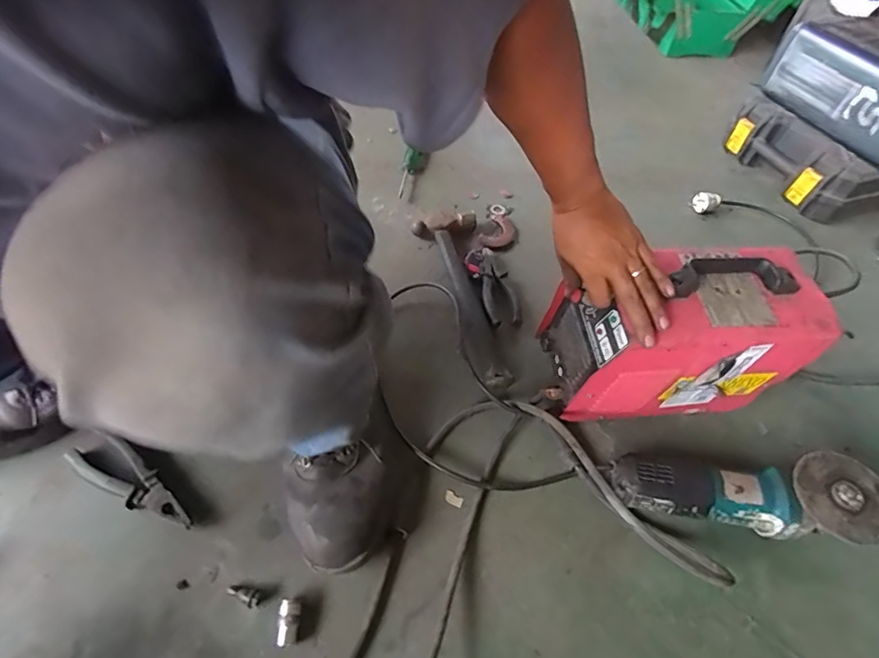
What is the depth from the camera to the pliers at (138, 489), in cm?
54.1
